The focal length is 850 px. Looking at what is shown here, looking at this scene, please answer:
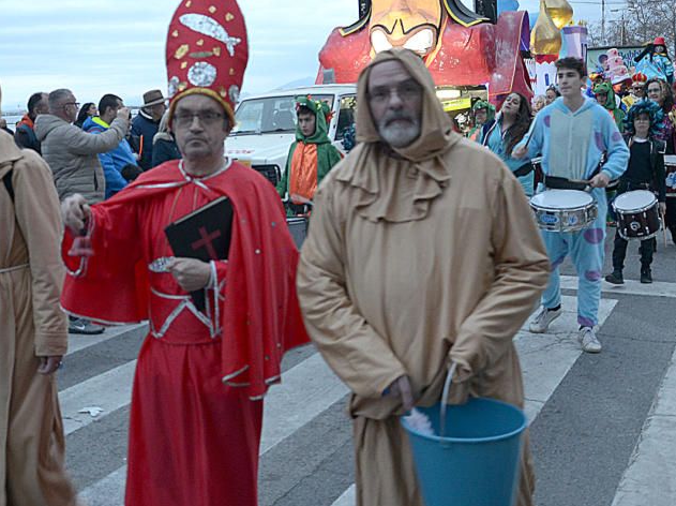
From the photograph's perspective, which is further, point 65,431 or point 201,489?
point 65,431

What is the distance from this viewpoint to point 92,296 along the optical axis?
135 inches

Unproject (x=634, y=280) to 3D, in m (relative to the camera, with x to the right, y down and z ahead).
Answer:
(3.15, 0.29, 9.20)

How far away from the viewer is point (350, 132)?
1097 centimetres

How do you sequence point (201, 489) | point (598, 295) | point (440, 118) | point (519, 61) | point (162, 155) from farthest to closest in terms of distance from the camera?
point (519, 61)
point (162, 155)
point (598, 295)
point (201, 489)
point (440, 118)

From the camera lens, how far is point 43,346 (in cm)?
354

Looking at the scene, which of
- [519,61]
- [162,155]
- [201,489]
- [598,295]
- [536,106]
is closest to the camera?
[201,489]

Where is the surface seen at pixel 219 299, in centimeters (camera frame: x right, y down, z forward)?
(-45, 18, 324)

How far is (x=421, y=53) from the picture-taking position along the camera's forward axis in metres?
19.9

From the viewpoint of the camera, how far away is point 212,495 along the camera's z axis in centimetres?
325

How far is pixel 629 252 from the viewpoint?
10.7 meters

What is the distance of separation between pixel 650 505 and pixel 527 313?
209 cm

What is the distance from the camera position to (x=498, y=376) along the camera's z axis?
2766 mm

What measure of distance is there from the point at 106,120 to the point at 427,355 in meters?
6.89

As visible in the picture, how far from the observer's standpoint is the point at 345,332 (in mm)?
2690

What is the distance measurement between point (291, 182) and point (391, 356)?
591 centimetres

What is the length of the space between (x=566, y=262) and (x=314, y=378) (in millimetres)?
5090

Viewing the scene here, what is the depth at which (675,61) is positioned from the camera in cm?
4902

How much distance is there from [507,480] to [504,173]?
0.93 metres

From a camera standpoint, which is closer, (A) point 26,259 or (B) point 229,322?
(B) point 229,322

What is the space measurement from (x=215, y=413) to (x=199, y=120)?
1126 mm

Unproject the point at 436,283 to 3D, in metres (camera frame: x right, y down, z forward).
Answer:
(0.30, 0.09, 2.64)

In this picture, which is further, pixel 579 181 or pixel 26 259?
pixel 579 181
